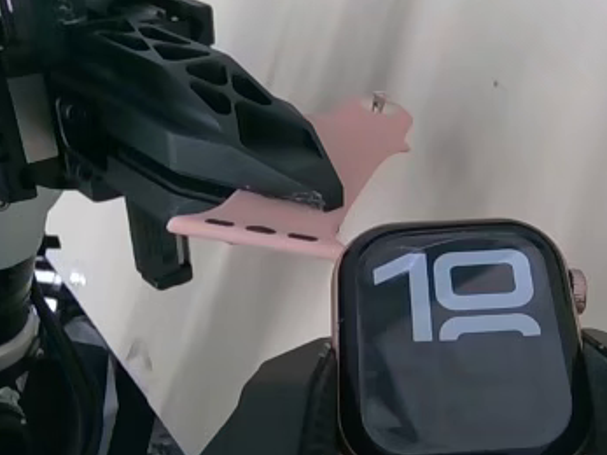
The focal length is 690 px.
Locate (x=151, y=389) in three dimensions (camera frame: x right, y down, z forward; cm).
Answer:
(-8.5, 9.2, 39.4)

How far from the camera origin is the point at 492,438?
8.4cm

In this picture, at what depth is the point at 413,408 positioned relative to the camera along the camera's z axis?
0.287ft

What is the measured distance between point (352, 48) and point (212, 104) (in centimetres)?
16.1

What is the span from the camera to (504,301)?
3.69 inches

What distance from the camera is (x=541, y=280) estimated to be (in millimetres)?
94

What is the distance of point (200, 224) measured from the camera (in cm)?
12.6

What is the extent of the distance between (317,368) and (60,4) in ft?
0.34

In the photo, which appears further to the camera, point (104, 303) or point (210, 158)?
point (104, 303)

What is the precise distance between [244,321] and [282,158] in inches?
7.74

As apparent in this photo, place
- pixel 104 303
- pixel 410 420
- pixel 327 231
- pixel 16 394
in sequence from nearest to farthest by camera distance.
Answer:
pixel 410 420
pixel 327 231
pixel 16 394
pixel 104 303

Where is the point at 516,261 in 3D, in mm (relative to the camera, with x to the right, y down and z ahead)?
(31, 5, 97)

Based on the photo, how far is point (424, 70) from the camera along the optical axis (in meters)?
0.24

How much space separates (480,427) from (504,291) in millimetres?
20

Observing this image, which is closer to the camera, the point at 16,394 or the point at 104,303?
the point at 16,394

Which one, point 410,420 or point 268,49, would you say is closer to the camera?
point 410,420

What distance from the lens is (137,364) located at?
16.59 inches

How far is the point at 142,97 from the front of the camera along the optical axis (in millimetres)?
141

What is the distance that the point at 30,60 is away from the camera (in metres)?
0.15

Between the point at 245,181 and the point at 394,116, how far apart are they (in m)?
0.06

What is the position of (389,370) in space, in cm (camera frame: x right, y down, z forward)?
(1.2, 1.9, 9.1)

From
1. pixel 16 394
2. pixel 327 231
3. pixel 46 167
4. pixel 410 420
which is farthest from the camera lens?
pixel 16 394
